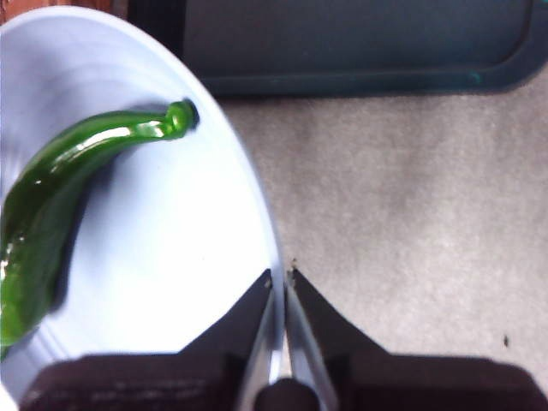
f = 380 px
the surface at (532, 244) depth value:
18 centimetres
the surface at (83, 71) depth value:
16 centimetres
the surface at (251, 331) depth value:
9 centimetres
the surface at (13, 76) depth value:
16 centimetres
